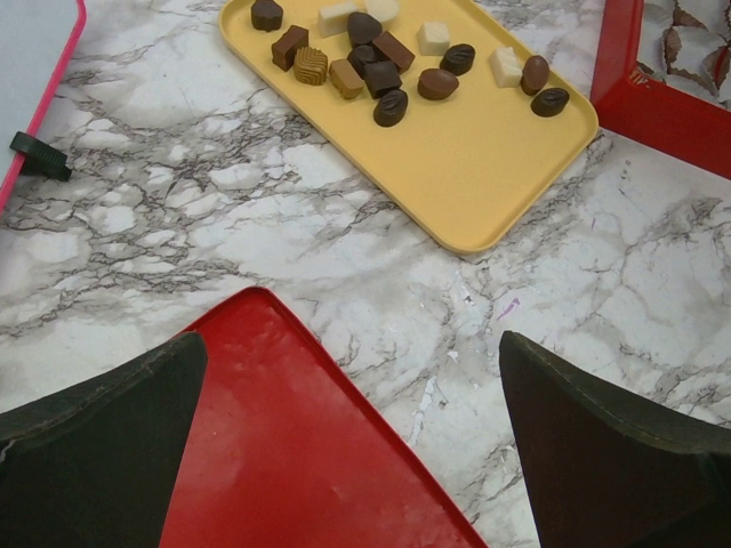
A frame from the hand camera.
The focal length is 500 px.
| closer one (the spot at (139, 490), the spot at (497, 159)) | the spot at (139, 490) |
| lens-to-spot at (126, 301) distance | 34 cm |
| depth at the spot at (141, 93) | 40 cm |
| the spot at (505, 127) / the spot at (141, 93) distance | 31 cm |
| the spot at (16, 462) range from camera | 7 cm |
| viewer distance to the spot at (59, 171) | 35 cm |
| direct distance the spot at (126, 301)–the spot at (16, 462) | 29 cm |
